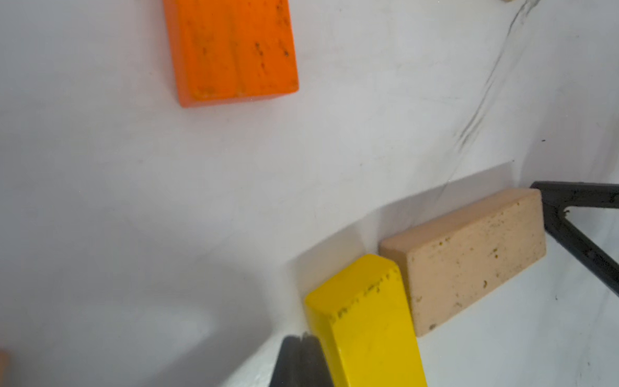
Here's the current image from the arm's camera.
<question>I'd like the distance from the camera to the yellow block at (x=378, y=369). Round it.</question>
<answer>11 cm</answer>
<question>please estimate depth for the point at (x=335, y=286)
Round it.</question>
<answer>11 cm</answer>
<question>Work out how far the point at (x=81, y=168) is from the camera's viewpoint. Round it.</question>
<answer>8 cm</answer>
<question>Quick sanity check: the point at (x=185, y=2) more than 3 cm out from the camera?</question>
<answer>yes</answer>
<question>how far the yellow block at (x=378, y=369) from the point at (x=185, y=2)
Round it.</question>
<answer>11 cm</answer>
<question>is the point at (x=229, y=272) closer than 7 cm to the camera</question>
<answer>no</answer>
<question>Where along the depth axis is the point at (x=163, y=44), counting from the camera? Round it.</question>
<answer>8 cm</answer>
